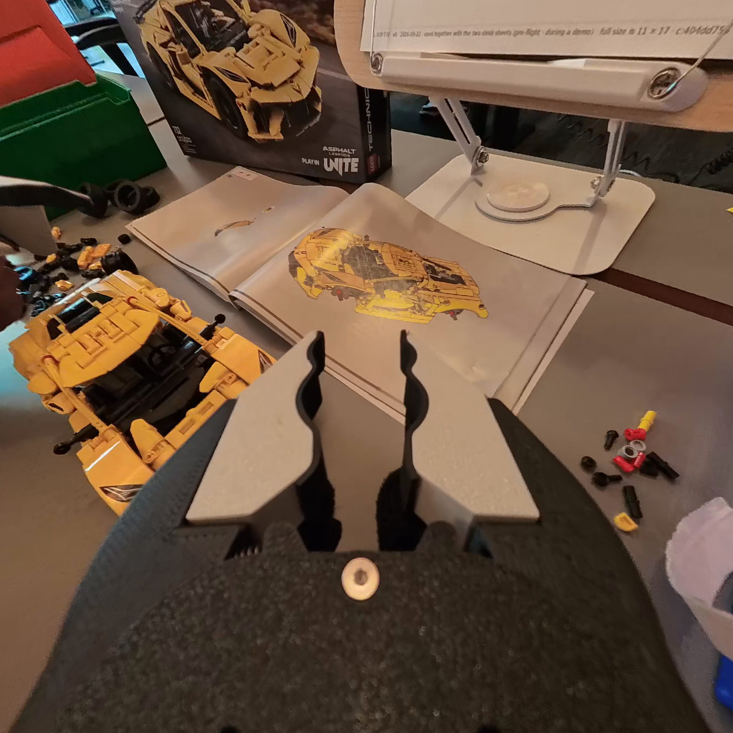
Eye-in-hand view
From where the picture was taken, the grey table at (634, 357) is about 221 millimeters away.
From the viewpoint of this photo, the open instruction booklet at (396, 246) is 300 millimeters away.
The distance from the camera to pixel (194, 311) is 318 millimeters.
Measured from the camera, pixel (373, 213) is 310 millimeters away.
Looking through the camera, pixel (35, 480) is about 233 millimeters away.
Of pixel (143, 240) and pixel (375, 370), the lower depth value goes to pixel (375, 370).
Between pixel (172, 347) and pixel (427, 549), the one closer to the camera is pixel (427, 549).
